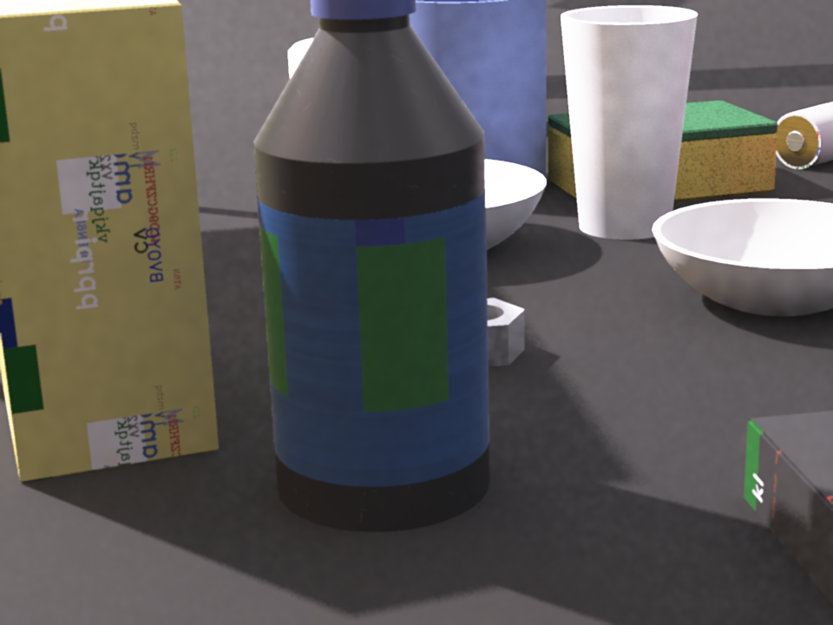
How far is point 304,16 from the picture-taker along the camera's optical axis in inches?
60.44

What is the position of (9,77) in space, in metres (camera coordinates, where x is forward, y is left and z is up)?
(0.423, 0.121, 0.070)

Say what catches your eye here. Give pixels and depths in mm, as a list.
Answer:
- cup [626, 113]: 677 mm
- bottle [375, 279]: 397 mm

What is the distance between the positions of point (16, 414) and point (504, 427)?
163mm

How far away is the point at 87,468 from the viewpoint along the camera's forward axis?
1.535 ft

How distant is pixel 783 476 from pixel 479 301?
0.100 m

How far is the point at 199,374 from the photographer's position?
0.471 meters

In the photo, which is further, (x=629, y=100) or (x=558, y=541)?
(x=629, y=100)

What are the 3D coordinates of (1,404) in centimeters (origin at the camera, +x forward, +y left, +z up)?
(52.7, 15.3, -3.4)

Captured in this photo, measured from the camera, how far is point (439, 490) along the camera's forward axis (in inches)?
16.71

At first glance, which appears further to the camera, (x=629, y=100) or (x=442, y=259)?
(x=629, y=100)

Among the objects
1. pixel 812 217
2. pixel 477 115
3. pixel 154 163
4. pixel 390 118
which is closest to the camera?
pixel 390 118

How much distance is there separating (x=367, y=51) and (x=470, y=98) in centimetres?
36.1

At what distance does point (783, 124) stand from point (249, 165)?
32.1 centimetres

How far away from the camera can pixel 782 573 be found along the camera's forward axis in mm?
394

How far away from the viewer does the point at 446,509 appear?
16.85 inches

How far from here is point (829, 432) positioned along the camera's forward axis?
1.369 ft

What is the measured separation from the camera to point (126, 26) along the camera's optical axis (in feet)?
1.408
